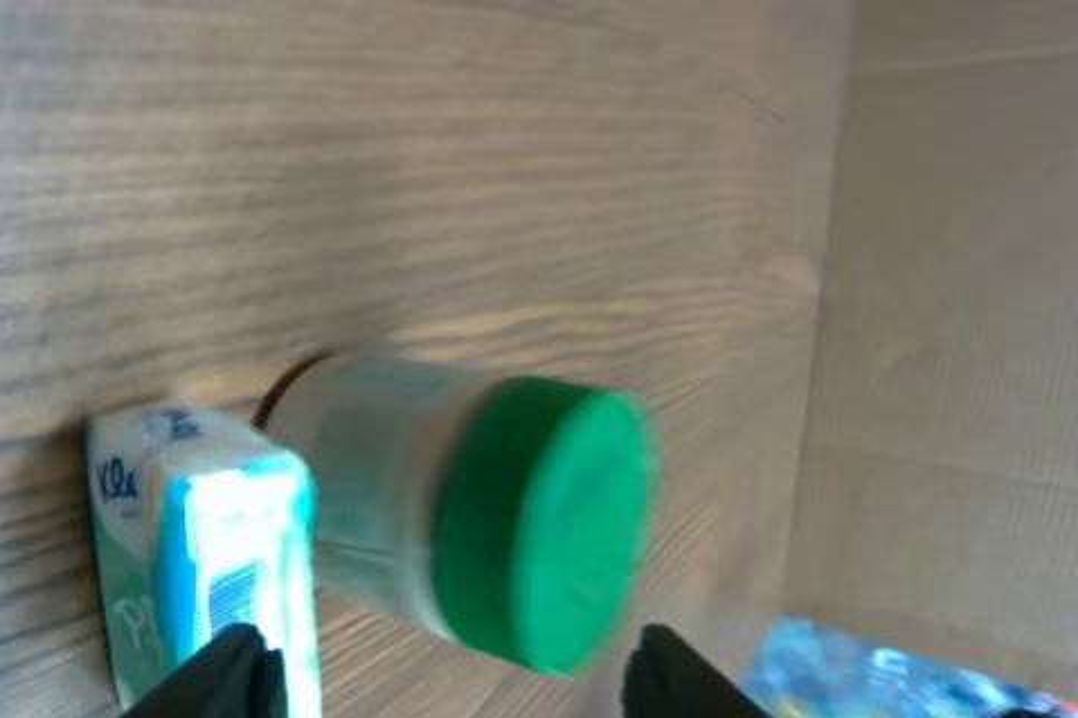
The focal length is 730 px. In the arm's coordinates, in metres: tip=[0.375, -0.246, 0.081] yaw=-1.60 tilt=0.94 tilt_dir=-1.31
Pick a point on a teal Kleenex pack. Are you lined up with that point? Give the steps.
Teal Kleenex pack: at (201, 494)
Spot straight below the gripper: (186, 560)
Error right in the image: about 0.002 m
Error up in the image: about 0.012 m
Image right, in the arm's axes = (cos(yaw), sin(yaw)) = (cos(-1.60), sin(-1.60)) = (-0.029, -1.000)
Image up, in the arm's axes = (-sin(yaw), cos(yaw)) = (1.000, -0.029)
Move = error right * image right + error up * image up = 0.002 * (-0.029, -1.000) + 0.012 * (1.000, -0.029) = (0.012, -0.002) m
Target = tip + move = (0.375, -0.246) + (0.012, -0.002) = (0.387, -0.248) m
Length of the move = sqrt(0.012^2 + (-0.002)^2) = 0.012 m
Lined up (within 0.02 m)? 0.012 < 0.02, so yes
